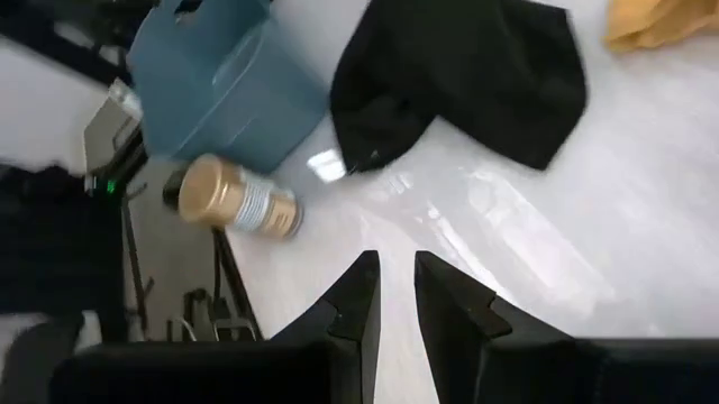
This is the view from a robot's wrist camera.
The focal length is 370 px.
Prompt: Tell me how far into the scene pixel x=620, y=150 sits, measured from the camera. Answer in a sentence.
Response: The camera is separated from pixel x=620, y=150 by 25 cm.

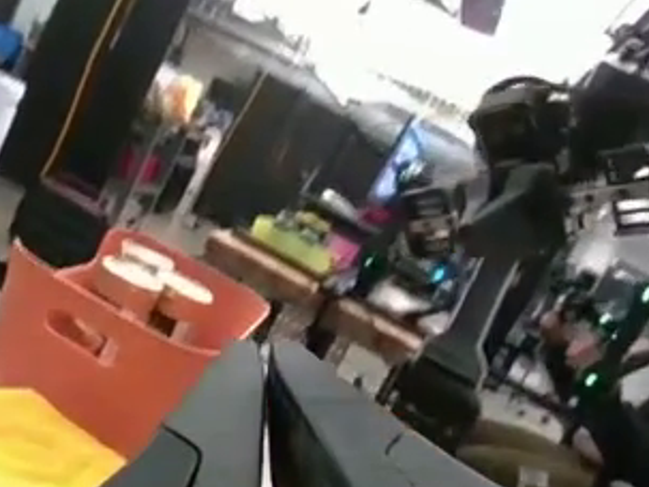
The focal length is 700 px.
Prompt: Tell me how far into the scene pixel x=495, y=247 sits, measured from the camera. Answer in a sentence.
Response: The camera is separated from pixel x=495, y=247 by 48 cm.

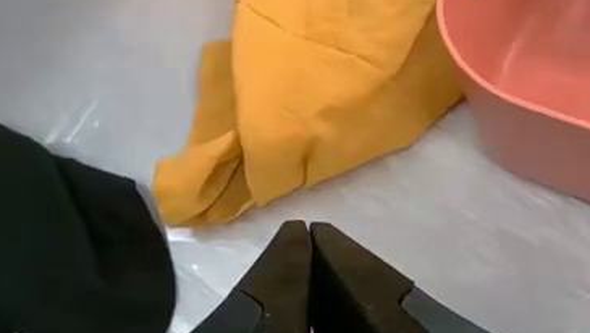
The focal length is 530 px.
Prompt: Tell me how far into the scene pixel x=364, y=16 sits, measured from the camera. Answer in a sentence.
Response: The camera is separated from pixel x=364, y=16 by 31 cm.

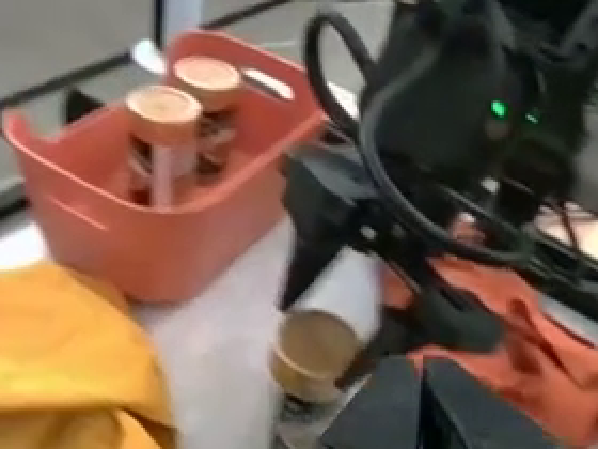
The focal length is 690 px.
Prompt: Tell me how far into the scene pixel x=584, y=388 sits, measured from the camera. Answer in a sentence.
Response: The camera is separated from pixel x=584, y=388 by 51 cm.

